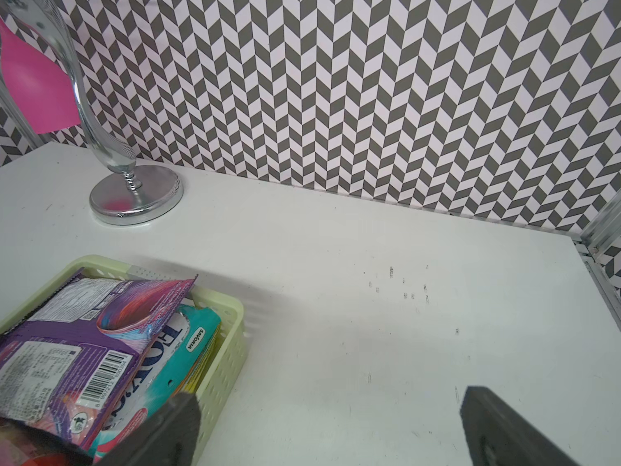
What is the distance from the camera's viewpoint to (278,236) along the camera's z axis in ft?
1.576

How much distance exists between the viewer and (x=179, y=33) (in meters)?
0.458

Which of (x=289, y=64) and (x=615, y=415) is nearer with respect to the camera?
(x=615, y=415)

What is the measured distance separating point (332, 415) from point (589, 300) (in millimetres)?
428

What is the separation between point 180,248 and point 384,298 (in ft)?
1.088

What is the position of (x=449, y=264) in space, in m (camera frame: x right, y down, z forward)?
(0.229, 0.049, 0.452)

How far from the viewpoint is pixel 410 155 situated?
503 millimetres

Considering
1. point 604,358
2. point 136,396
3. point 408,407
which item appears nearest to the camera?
point 136,396

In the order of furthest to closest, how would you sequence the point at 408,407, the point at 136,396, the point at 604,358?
the point at 604,358 > the point at 408,407 > the point at 136,396

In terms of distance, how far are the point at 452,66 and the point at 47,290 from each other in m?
0.590

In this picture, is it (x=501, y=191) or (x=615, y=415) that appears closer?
(x=615, y=415)

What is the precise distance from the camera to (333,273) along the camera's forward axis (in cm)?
42.5

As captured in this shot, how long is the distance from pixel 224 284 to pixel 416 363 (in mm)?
275

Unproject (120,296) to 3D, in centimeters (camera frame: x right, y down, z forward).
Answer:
(-20.0, 6.3, 28.9)

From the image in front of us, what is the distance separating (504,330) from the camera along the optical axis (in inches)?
14.63

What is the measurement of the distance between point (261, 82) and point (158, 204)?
272 millimetres

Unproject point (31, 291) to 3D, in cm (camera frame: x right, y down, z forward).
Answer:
(-38.7, 7.6, 38.0)

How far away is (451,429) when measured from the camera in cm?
29.0

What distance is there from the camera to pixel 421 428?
0.289 metres

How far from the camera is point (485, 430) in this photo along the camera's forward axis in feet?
0.243

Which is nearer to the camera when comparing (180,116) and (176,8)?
(176,8)

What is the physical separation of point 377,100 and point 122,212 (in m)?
0.467

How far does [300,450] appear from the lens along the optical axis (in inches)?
10.77
